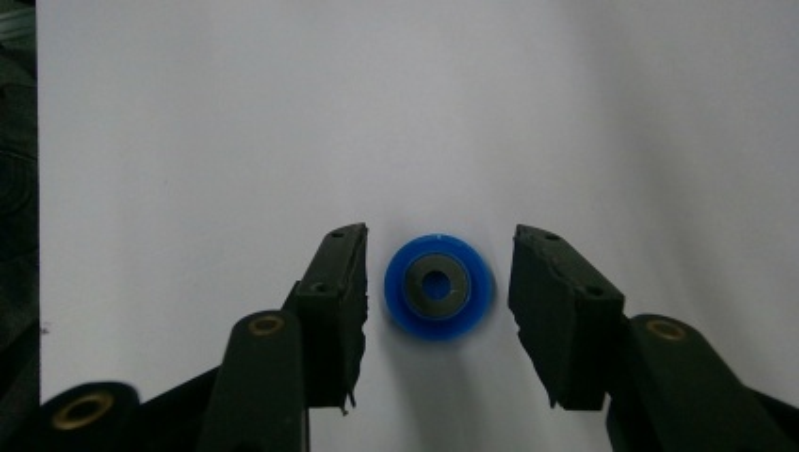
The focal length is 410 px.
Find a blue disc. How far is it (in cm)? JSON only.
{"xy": [440, 287], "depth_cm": 11.6}
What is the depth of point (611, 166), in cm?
12.7
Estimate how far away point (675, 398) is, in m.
0.047
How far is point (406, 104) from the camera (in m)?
0.138
